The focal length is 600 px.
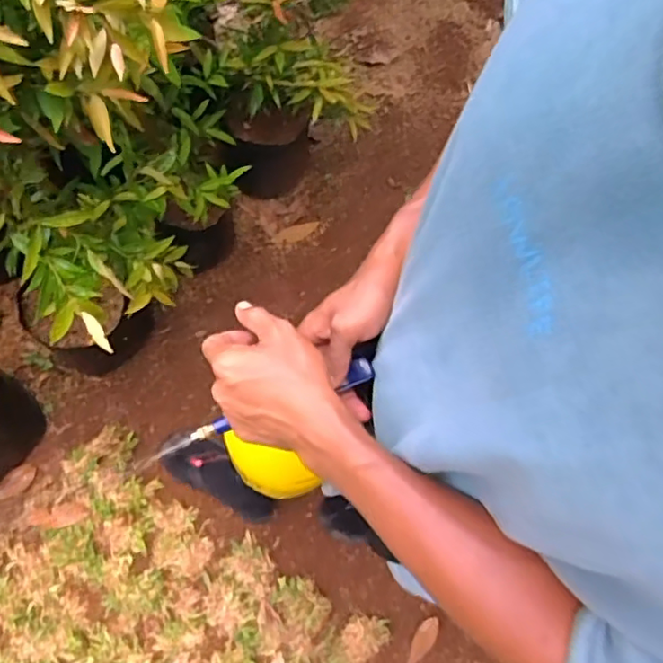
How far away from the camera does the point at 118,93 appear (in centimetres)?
53.8

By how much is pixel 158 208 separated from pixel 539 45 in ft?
2.288

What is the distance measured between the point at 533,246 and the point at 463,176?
67 mm

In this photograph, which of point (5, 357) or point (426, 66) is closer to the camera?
point (5, 357)

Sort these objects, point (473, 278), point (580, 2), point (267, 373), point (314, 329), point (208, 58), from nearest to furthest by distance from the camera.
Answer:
1. point (580, 2)
2. point (473, 278)
3. point (267, 373)
4. point (314, 329)
5. point (208, 58)

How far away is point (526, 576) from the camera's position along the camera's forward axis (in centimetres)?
35.9

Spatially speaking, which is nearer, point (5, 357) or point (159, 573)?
point (159, 573)

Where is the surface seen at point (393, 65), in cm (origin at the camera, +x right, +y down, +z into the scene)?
(18.6, -82.2, 182.1)

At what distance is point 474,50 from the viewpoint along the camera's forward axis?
1853mm

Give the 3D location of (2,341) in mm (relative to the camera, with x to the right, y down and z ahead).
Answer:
(-773, 25, 1340)

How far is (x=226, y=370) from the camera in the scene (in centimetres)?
44.0

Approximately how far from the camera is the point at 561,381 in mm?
245

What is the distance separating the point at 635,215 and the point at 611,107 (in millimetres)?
39

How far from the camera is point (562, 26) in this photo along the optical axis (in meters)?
0.243

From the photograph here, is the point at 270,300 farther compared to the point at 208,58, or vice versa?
the point at 270,300

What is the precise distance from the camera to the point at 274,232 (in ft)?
5.067

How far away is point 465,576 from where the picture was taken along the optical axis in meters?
0.373

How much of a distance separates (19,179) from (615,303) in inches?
28.66

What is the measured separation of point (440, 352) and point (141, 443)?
3.470ft

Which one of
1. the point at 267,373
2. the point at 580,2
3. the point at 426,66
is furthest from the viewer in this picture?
the point at 426,66

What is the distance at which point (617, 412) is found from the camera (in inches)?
8.71

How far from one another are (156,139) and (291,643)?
1.002 meters

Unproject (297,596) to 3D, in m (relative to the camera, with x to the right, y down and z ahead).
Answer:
(-0.072, 0.509, 1.219)
